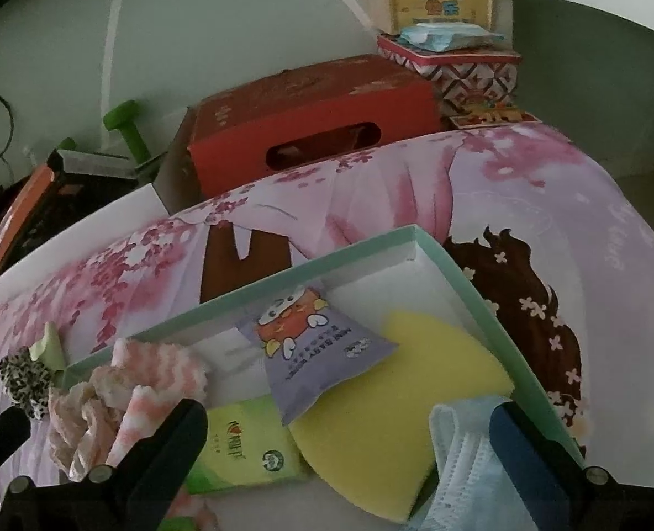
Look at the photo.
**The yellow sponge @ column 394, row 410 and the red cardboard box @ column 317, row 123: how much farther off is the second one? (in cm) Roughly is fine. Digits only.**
27

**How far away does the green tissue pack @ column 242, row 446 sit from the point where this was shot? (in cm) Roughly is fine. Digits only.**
15

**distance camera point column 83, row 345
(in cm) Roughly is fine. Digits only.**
26

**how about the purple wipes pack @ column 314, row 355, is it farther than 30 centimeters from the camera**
no

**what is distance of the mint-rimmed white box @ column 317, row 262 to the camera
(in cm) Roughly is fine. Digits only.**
22

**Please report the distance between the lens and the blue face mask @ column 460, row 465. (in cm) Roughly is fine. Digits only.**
10

